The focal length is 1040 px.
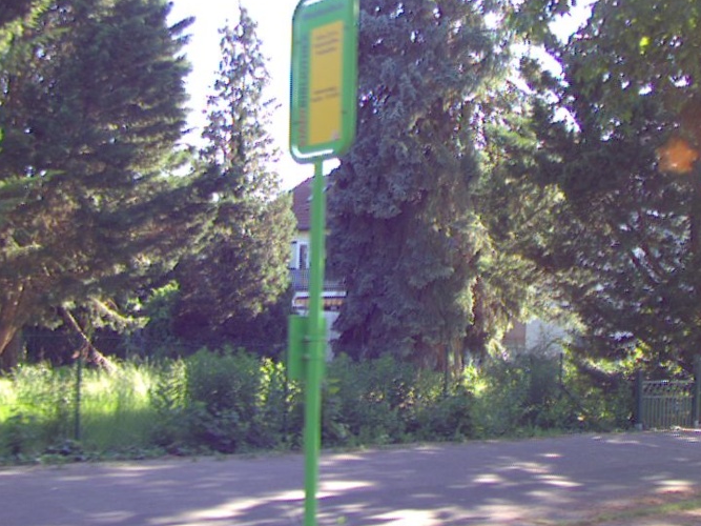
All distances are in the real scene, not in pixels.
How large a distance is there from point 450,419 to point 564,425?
2.73 metres

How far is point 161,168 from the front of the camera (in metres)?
26.1

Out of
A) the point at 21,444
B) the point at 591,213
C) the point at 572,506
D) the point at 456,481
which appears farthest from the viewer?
the point at 591,213

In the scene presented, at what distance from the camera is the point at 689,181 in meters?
19.7

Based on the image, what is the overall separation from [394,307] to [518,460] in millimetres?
12832

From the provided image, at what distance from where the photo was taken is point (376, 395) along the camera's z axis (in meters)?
15.0

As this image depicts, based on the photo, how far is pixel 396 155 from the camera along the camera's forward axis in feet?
80.3

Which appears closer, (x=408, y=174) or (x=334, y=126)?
(x=334, y=126)

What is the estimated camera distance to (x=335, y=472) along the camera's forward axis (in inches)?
376

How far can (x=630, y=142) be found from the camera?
1820cm

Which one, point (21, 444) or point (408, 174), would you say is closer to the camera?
point (21, 444)

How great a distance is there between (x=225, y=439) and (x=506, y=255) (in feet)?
41.8

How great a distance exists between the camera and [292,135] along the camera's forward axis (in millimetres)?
6191

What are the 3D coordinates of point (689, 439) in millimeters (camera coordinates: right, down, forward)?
(4732, 2390, 14974)

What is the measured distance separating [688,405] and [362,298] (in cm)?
876

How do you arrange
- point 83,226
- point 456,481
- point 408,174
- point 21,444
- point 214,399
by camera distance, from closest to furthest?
point 456,481 → point 21,444 → point 214,399 → point 83,226 → point 408,174

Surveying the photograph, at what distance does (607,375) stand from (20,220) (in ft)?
43.0

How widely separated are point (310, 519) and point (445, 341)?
17.4 metres

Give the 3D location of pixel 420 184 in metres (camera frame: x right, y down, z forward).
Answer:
(1.63, -1.76, 25.41)

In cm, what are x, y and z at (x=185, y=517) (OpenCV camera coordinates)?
(-116, 171, 711)

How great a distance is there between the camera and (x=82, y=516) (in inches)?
271

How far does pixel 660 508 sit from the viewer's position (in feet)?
28.7
